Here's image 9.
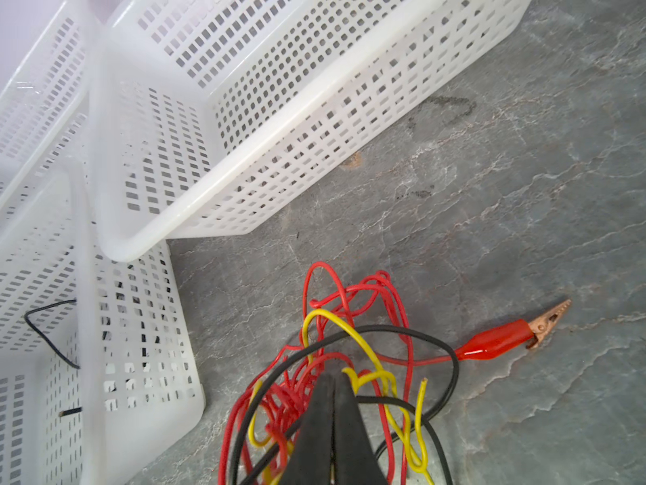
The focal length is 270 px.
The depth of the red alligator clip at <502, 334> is 15 centimetres.
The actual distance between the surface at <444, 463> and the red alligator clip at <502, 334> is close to 8 centimetres.
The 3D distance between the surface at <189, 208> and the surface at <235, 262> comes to 12 centimetres.
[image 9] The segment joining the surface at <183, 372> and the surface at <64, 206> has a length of 19 centimetres.
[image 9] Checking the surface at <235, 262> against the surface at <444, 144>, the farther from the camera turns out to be the surface at <235, 262>.
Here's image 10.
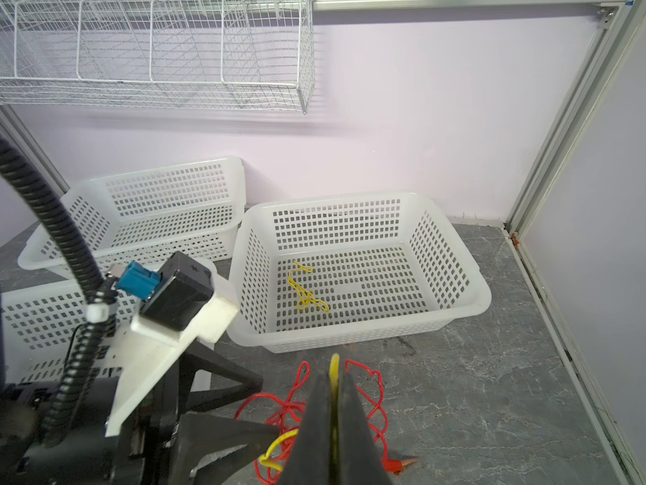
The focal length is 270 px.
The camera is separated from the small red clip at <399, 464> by 32 centimetres.
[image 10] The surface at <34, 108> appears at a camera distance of 65 centimetres.
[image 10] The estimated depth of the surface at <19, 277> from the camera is 56 centimetres.
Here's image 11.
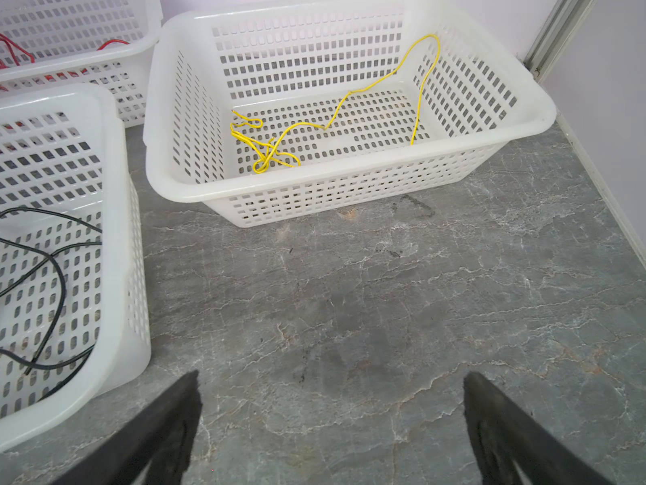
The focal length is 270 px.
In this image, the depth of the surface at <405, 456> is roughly 21 centimetres.
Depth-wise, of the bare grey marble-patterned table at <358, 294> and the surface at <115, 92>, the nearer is the bare grey marble-patterned table at <358, 294>.
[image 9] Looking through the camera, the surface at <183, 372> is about 23 centimetres away.
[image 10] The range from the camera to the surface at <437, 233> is 46 centimetres.
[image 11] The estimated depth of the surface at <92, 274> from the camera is 27 centimetres.
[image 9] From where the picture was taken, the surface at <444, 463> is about 16 centimetres away.
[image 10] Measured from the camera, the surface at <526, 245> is 59 centimetres away.
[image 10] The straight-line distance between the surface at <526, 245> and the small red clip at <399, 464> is 51 centimetres.
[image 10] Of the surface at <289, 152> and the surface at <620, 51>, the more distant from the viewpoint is the surface at <289, 152>.
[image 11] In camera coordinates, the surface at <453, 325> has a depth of 25 centimetres.
